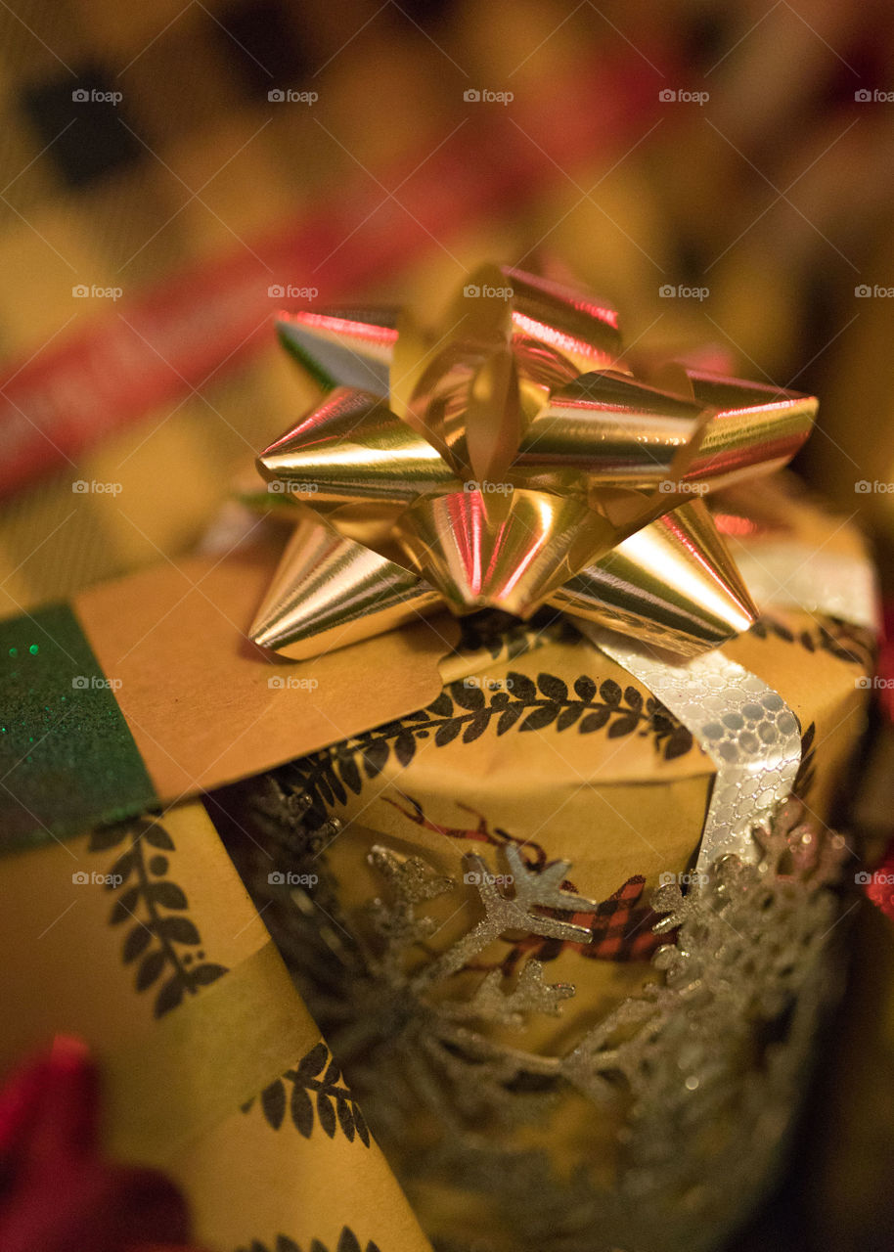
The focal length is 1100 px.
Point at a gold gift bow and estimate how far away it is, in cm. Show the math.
Pixel: (511, 476)
Opposite edges: (260, 470), (791, 456)
Size in pixels = √((791 − 260)² + (470 − 456)²) = 531 px
Physical size ≈ 6.9 cm
Distance from the camera = focal length × physical size / size in pixels = 1100 × 6.9 / 531 = 14.3 cm
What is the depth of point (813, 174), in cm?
18.1
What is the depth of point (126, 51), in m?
0.154
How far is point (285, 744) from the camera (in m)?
0.139
